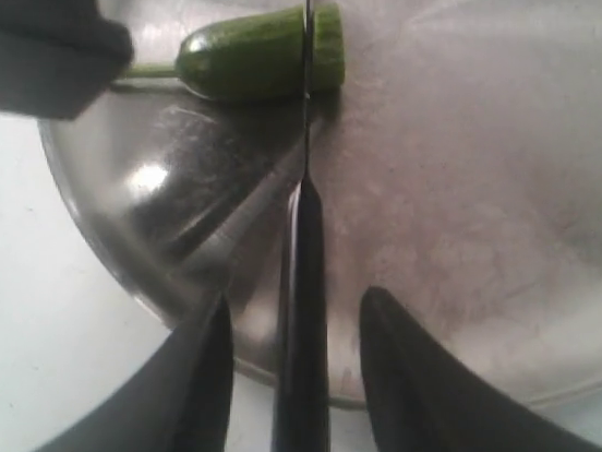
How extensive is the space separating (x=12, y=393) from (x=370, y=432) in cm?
12.2

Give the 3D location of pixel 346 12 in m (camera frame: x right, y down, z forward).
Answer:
(0.019, -0.089, 0.224)

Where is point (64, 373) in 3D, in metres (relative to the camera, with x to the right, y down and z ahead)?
(-0.082, 0.051, 0.186)

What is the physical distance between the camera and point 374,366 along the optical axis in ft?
0.351

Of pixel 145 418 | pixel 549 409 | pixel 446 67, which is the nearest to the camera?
pixel 145 418

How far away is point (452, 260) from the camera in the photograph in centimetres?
18.5

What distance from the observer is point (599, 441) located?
163mm

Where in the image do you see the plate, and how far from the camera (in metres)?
(457, 193), 0.194 metres

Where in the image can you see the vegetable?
[251,52]

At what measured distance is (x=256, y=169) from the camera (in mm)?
197

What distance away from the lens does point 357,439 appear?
170 millimetres

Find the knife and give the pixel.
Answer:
(303, 302)

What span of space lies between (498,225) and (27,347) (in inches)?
6.74

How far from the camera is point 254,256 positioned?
0.185 metres

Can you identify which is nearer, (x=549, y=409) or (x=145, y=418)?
(x=145, y=418)

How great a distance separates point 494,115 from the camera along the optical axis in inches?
7.95

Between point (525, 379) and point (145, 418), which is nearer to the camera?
point (145, 418)

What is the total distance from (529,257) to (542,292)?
12 millimetres

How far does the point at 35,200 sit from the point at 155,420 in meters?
0.167

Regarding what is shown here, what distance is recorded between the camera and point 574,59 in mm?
204
